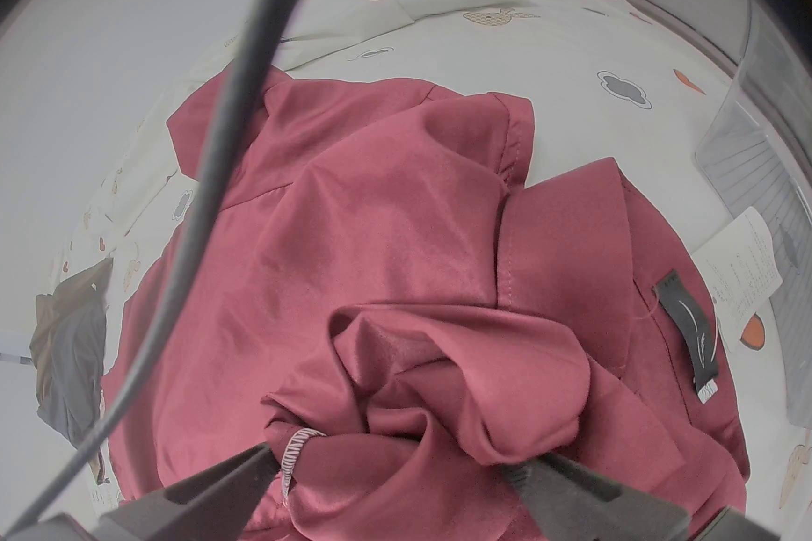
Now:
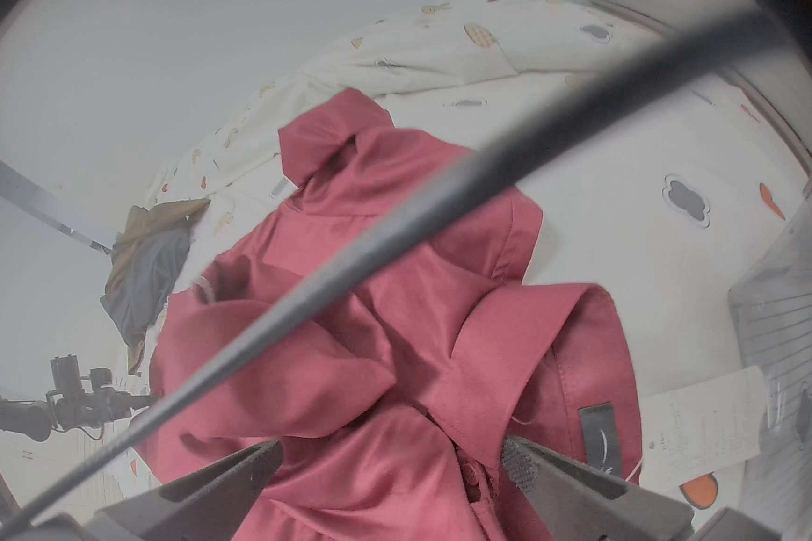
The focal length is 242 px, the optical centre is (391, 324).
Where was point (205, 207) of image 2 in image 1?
[109, 268]
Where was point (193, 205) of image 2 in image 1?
[96, 270]
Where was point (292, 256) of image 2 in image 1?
[218, 263]
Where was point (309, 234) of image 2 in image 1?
[233, 228]
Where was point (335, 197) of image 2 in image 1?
[255, 170]
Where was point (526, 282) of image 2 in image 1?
[528, 184]
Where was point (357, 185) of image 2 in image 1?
[279, 146]
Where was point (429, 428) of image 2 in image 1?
moved
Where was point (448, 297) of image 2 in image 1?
[470, 208]
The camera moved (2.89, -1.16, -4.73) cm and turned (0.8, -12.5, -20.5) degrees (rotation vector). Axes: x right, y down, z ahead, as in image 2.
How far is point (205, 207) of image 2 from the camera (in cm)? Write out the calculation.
Match in image 1: (109, 268)
Lens distortion: too large to triangulate
Depth by eye ≈ 51.2 cm
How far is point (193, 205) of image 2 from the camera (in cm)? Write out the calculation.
Match in image 1: (96, 270)
Lens distortion: too large to triangulate
Depth by eye ≈ 48.7 cm
